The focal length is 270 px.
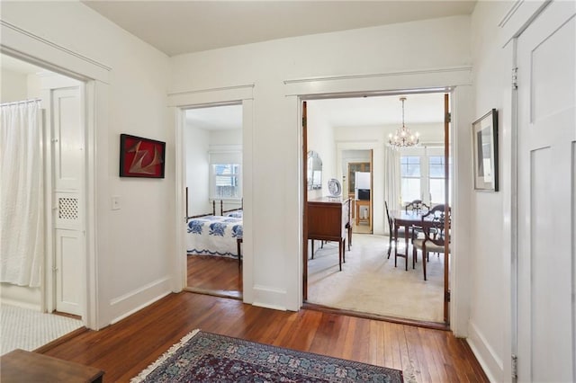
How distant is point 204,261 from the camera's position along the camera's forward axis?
4.39 metres

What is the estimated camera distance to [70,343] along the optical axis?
6.88 feet

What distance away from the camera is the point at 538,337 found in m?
1.30

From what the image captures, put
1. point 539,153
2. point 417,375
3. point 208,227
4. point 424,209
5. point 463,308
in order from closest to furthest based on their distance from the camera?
point 539,153
point 417,375
point 463,308
point 208,227
point 424,209

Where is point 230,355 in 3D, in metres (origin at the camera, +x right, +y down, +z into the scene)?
(-0.42, 1.20, 1.96)

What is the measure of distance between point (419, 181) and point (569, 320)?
19.1 ft

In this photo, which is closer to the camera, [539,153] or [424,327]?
[539,153]

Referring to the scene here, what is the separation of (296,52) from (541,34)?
1870 mm

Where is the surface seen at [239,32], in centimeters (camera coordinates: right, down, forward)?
(-46, -152, 257)

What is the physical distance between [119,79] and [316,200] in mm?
2996

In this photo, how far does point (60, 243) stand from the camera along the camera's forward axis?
8.39 ft

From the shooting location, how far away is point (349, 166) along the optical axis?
8.08 m

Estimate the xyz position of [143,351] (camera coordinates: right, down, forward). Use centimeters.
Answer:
(-108, 120, 201)

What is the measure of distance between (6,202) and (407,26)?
418 centimetres

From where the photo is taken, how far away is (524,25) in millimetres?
1385

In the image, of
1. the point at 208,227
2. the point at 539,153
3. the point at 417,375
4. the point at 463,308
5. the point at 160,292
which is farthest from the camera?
the point at 208,227

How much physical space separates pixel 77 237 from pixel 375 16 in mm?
3323

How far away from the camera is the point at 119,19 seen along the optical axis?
2371 millimetres

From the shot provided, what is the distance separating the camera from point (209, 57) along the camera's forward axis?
2.92m

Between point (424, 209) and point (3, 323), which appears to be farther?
point (424, 209)

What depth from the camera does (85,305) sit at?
230 centimetres

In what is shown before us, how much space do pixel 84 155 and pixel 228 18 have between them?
172 centimetres

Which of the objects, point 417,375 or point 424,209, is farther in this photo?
point 424,209
